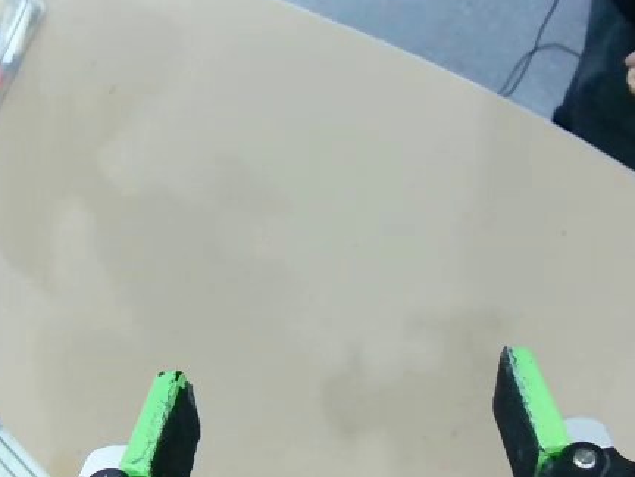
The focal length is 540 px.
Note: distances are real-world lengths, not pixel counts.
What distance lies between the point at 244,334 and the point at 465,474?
242 mm

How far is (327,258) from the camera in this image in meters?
0.507

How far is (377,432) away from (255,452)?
0.378 feet

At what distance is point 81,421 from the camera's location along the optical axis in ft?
1.644

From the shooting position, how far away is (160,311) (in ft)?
1.714

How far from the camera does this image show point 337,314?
0.492 metres

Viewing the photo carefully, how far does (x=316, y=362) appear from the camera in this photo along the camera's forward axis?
0.483 meters

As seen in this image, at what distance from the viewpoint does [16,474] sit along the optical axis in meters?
0.613

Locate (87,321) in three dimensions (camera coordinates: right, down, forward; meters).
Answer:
(-0.246, 0.089, 0.534)

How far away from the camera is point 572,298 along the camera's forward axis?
45.3 cm

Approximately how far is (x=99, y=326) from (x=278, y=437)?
22.4 cm

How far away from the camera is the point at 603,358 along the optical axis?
1.417 feet

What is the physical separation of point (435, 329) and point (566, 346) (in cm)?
12.3

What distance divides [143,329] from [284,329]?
0.148m

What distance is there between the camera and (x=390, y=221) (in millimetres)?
506

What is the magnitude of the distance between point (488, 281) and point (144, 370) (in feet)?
1.127

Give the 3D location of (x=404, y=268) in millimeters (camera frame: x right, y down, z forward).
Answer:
(81, 28, 491)

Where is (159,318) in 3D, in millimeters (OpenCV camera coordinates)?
(-159, 81, 521)
